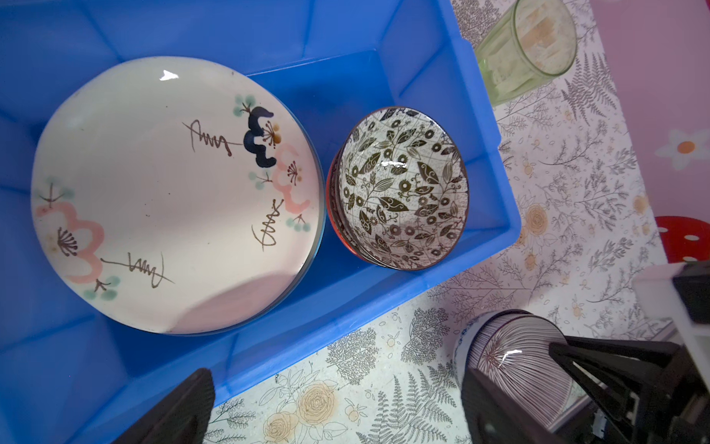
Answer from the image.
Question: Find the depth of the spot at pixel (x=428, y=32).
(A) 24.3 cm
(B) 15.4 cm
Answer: A

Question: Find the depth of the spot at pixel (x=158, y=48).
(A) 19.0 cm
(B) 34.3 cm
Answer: A

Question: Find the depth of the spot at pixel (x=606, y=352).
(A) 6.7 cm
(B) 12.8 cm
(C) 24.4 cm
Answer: C

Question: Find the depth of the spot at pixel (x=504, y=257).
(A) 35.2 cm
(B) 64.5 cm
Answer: A

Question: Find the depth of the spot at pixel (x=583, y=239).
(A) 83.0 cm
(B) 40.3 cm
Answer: B

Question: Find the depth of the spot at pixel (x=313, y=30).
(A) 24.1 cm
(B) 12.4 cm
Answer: A

